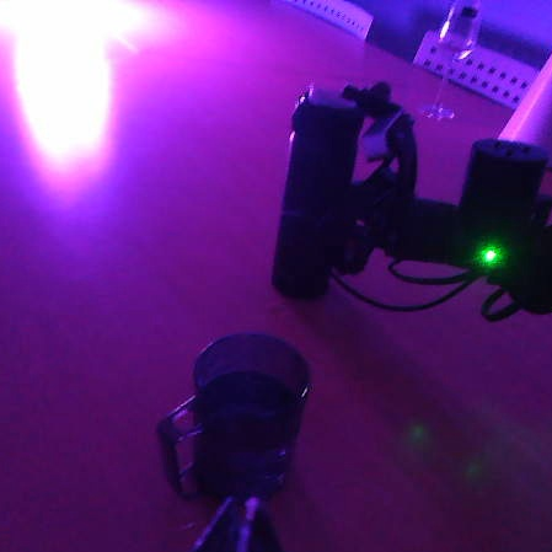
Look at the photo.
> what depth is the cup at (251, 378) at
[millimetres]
402mm
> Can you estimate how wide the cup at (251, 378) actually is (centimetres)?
8.0cm
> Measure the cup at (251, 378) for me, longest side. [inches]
4.7in
